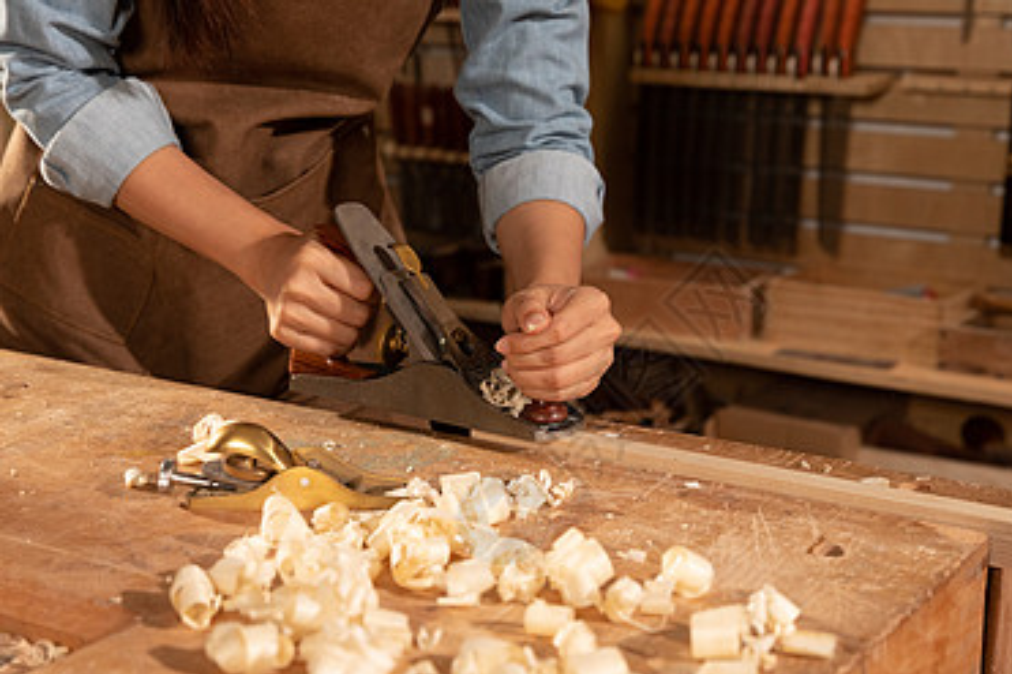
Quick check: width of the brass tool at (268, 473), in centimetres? 5.2 centimetres.
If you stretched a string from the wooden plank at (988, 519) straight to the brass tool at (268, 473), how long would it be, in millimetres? 477 millimetres.
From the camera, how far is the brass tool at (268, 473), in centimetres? 149.0 centimetres.
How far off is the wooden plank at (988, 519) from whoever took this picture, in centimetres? 144.2 centimetres.
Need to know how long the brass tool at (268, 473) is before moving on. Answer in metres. 0.182 metres.
